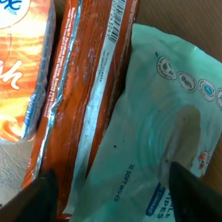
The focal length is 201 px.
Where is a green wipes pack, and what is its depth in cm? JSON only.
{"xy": [159, 129], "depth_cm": 10.2}
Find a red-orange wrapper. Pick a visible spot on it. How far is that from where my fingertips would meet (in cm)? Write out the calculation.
Where the fingertips would meet: pixel (107, 183), depth ≈ 9.5 cm
Red-orange wrapper: pixel (91, 68), depth ≈ 10.0 cm
Ahead = object depth - fingertip depth = 10.0 - 9.5 = 0.5 cm
Right of the fingertips ≈ -0.8 cm
Down from the fingertips ≈ -5.6 cm
Total distance = √(ahead² + right² + down²) = √(0.5² + (-0.8)² + (-5.6)²) = 5.7 cm
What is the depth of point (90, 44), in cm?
10.0
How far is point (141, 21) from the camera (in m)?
0.137
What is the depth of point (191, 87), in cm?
11.3
